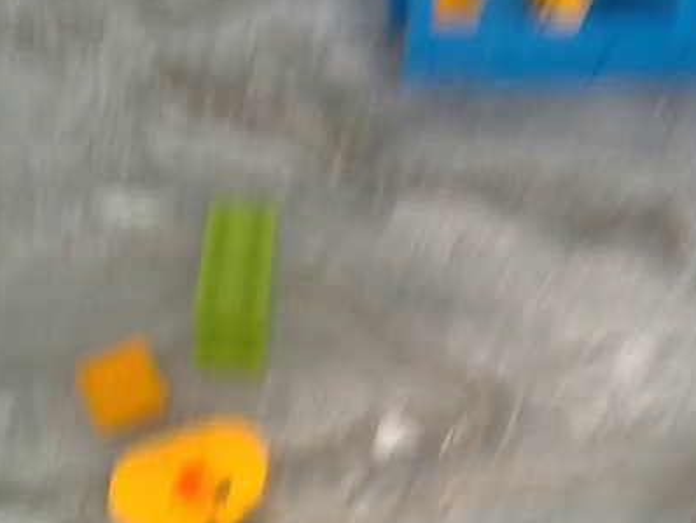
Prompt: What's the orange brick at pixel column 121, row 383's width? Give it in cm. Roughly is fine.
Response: 3 cm

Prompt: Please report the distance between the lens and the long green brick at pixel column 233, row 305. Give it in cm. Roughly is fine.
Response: 31 cm

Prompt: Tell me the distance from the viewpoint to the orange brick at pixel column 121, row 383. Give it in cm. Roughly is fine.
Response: 31 cm

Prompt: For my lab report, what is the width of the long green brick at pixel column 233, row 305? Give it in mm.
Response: 33 mm

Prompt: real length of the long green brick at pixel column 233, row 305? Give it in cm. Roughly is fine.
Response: 8 cm

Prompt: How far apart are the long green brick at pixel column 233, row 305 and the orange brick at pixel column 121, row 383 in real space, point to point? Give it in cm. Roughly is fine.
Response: 6 cm

